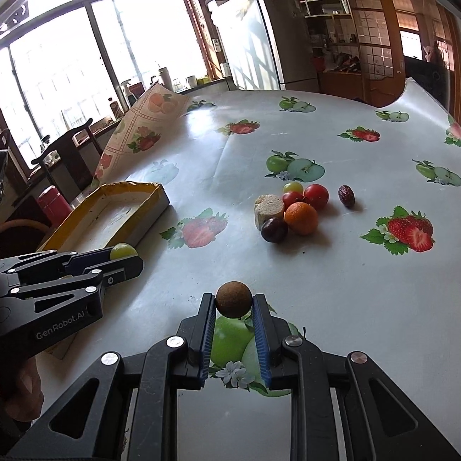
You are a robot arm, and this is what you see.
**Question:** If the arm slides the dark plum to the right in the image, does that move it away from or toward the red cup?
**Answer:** away from

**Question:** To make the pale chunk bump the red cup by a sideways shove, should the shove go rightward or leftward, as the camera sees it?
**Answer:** leftward

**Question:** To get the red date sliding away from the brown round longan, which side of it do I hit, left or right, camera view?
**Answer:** left

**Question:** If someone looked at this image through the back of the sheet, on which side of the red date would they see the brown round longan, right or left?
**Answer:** right

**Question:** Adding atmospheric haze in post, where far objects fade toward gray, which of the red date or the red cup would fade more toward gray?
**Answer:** the red cup

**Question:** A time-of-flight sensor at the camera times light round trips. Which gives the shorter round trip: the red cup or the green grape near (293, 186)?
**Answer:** the green grape

